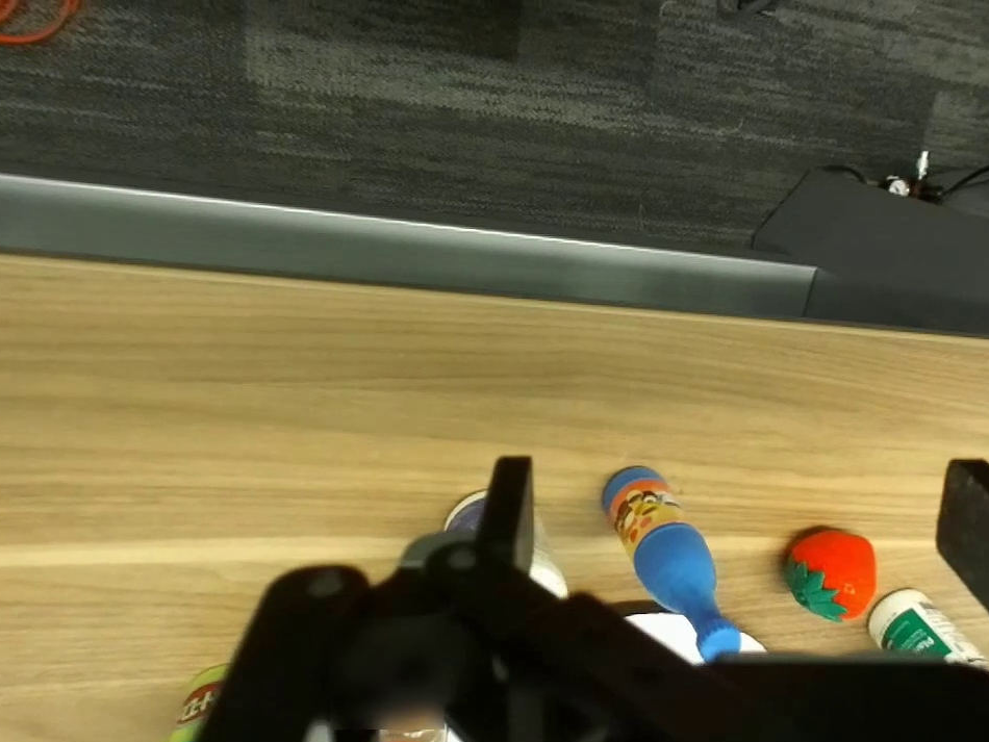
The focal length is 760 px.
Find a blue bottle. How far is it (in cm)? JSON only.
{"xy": [668, 553], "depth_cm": 31.4}
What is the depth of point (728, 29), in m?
1.37
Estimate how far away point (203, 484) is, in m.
0.32
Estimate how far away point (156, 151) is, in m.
1.22
